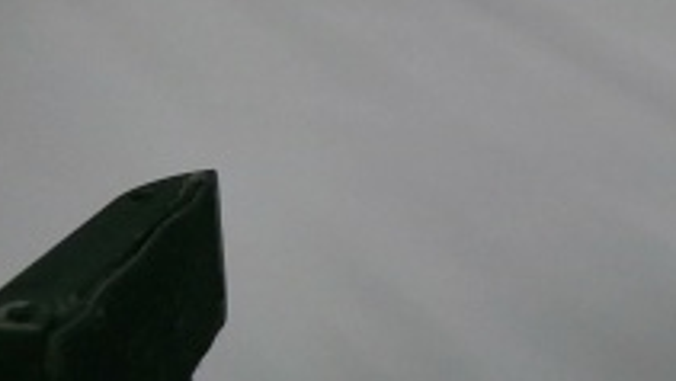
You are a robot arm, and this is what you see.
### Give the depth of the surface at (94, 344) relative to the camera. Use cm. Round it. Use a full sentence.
The estimated depth of the surface at (94, 344) from the camera is 7 cm.

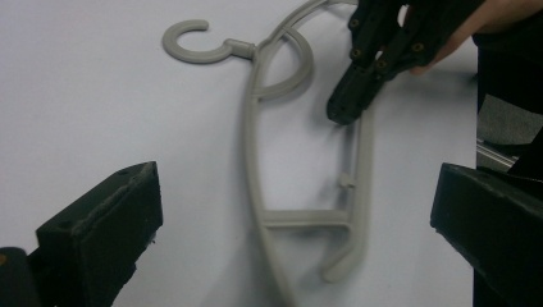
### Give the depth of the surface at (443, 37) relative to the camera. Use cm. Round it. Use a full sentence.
The estimated depth of the surface at (443, 37) from the camera is 17 cm.

